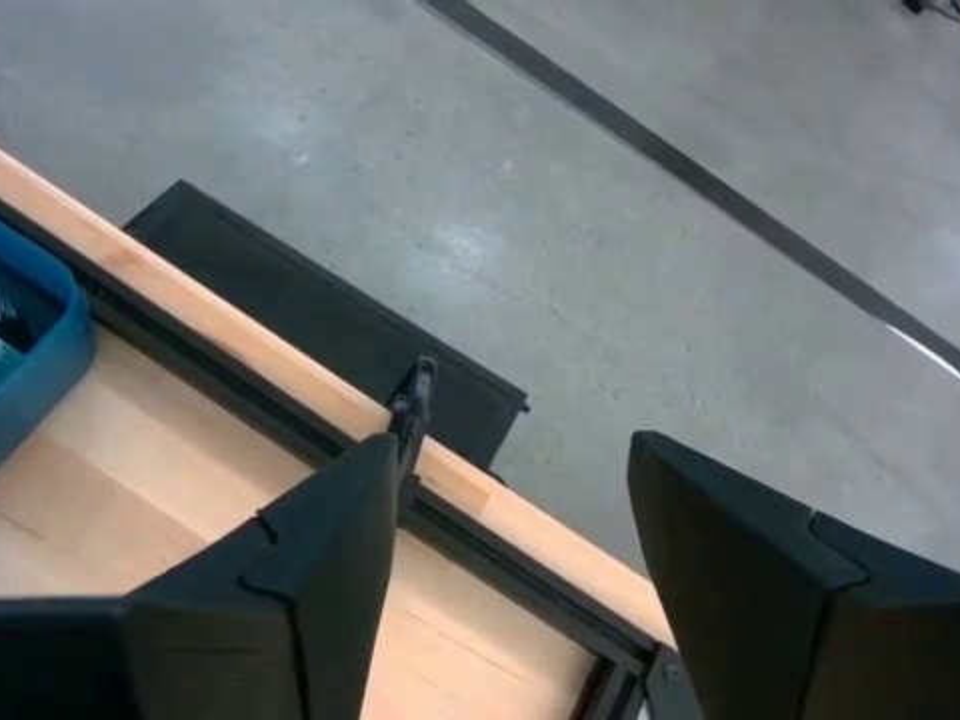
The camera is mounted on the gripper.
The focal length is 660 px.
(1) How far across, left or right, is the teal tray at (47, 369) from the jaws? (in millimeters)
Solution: Around 177 millimeters left.
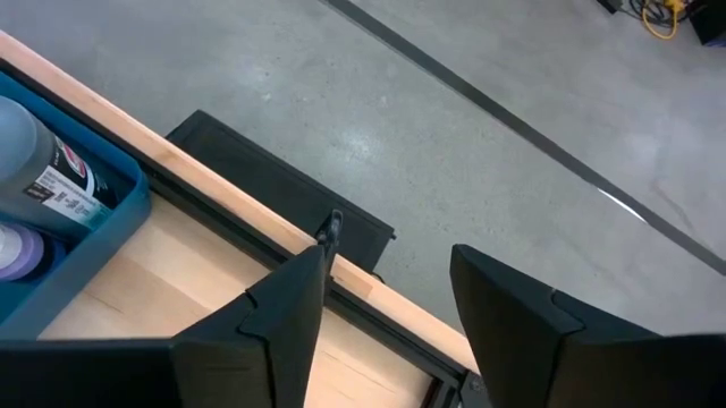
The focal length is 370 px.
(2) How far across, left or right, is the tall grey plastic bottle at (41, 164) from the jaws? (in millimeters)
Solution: Around 170 millimeters left.
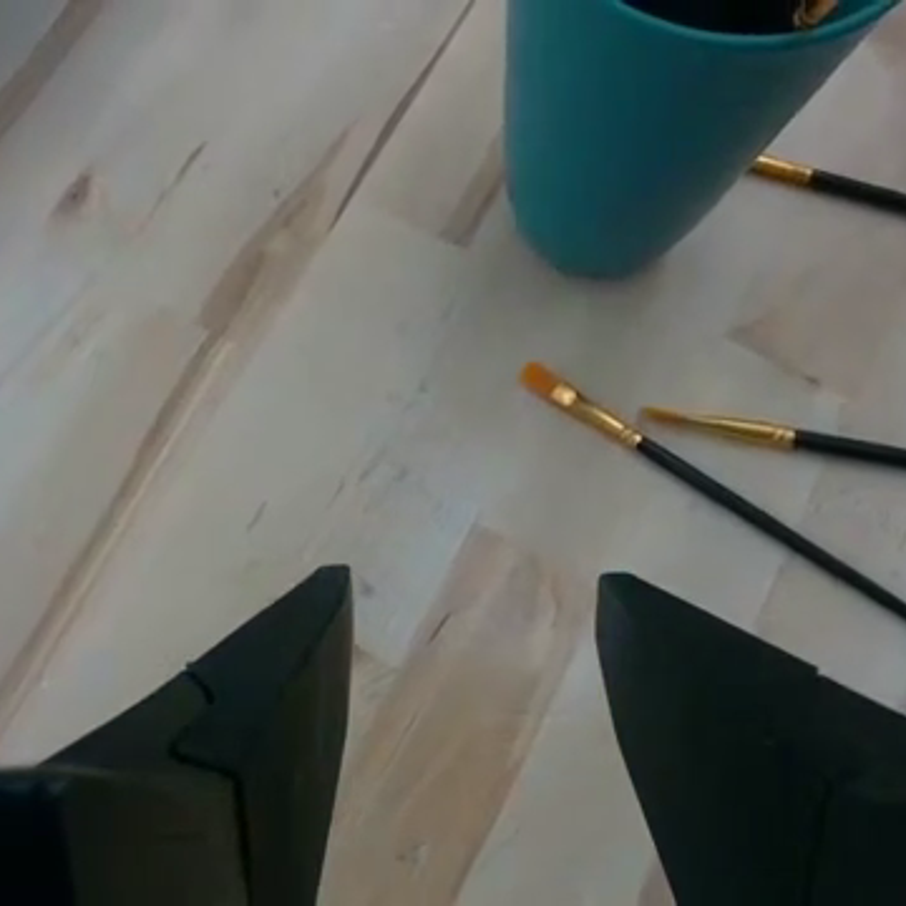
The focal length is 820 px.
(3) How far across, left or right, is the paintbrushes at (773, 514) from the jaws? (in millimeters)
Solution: Around 103 millimeters right.
